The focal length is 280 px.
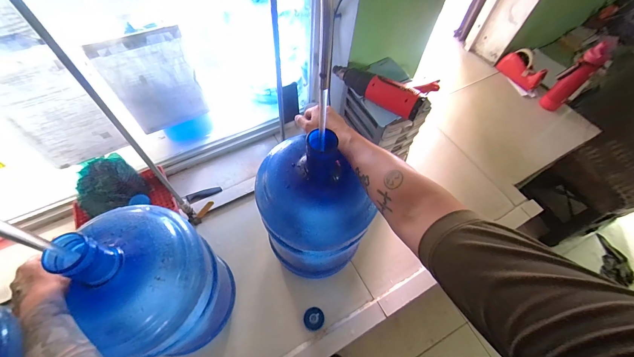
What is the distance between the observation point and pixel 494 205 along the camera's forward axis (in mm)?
1028

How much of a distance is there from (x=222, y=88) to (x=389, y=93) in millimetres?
648

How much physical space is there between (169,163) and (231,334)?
562 millimetres

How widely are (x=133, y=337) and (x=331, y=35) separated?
0.826 metres

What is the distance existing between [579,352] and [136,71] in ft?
2.845

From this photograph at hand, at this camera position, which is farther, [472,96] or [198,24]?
[472,96]

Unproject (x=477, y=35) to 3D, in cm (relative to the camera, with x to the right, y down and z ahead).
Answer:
(74.0, -65.7, 129.3)

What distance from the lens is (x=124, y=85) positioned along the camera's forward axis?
2.251 feet

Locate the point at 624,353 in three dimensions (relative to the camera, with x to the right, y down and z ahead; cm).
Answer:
(19.3, 11.0, 17.6)

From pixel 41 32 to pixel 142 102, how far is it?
411 mm

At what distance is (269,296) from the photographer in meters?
0.782

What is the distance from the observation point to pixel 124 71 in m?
0.665

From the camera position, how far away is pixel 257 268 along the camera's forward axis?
31.98 inches

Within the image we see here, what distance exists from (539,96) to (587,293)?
4.603 feet

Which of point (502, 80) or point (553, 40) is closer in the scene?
point (502, 80)

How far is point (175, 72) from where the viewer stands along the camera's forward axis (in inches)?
28.37

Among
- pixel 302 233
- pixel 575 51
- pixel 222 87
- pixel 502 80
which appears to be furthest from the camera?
pixel 575 51

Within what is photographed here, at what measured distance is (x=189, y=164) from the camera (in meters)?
0.962

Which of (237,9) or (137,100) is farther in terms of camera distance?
(237,9)

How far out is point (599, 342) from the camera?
18.7 cm

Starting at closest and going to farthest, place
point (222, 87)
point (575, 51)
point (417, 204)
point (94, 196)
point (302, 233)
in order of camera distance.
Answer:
point (417, 204)
point (302, 233)
point (94, 196)
point (222, 87)
point (575, 51)

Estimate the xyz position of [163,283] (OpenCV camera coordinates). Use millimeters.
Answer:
(-243, 165, 442)

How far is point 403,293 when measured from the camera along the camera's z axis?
0.783 m
